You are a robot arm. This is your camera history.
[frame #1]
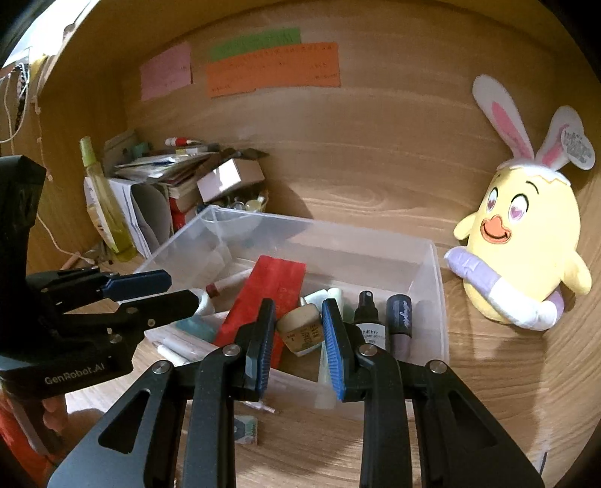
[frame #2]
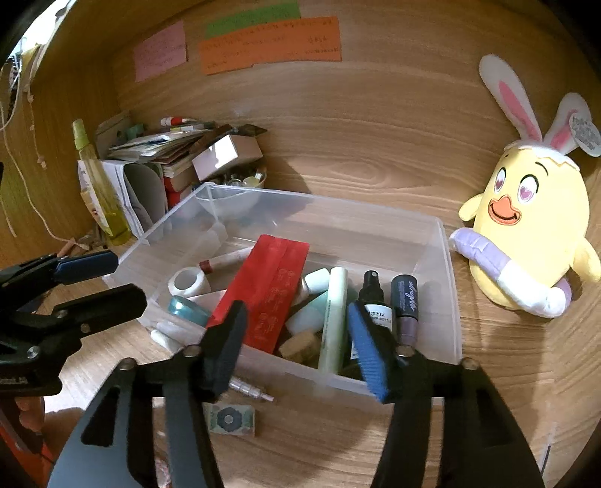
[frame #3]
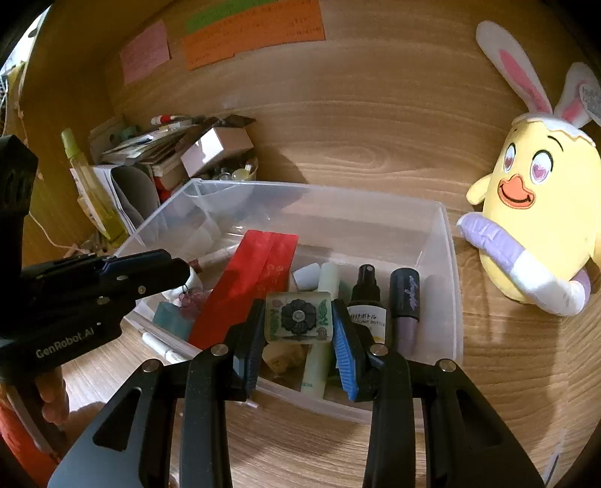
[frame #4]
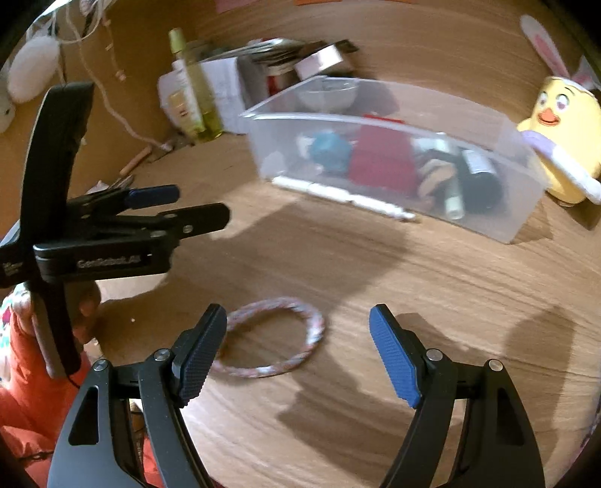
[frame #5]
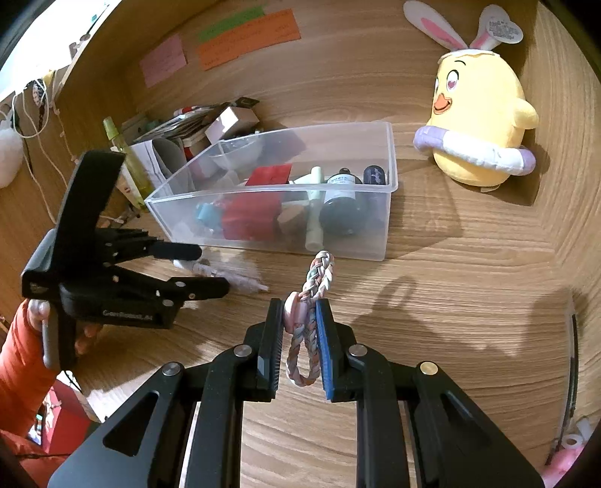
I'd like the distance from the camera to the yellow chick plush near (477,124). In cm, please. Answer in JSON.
{"estimate_cm": 15.1}
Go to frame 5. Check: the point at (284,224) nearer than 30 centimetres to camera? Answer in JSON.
{"estimate": true}
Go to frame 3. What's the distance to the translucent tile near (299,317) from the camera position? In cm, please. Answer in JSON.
{"estimate_cm": 11.6}
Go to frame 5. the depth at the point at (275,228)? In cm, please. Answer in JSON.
{"estimate_cm": 19.6}
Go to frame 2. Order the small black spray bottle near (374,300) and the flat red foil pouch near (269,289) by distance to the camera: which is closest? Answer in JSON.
{"estimate": "small black spray bottle"}
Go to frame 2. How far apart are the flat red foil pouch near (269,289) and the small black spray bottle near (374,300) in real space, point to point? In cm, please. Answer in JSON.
{"estimate_cm": 8.7}
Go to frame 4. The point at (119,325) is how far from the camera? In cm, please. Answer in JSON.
{"estimate_cm": 15.0}
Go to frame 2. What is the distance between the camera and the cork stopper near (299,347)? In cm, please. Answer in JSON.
{"estimate_cm": 15.2}
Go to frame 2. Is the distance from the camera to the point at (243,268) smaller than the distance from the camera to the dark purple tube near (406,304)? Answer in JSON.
{"estimate": false}
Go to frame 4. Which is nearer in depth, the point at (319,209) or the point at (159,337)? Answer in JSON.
{"estimate": "point at (159,337)"}
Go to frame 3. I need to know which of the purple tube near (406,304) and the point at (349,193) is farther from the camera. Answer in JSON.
{"estimate": "point at (349,193)"}
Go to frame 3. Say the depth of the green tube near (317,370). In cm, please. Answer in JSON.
{"estimate_cm": 13.6}
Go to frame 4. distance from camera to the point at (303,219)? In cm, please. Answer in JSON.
{"estimate_cm": 19.2}
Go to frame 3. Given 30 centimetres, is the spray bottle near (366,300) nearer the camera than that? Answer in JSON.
{"estimate": true}
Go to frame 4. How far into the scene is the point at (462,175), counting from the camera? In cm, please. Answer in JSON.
{"estimate_cm": 12.6}
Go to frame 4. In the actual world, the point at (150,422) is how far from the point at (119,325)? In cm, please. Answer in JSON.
{"estimate_cm": 16.1}
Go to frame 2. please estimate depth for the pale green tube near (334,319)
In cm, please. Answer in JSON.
{"estimate_cm": 17.0}
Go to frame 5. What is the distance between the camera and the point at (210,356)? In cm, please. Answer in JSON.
{"estimate_cm": 15.7}
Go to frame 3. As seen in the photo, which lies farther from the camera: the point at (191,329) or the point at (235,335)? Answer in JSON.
{"estimate": "point at (191,329)"}
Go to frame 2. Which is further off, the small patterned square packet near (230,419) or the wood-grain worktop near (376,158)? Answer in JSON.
{"estimate": "wood-grain worktop"}
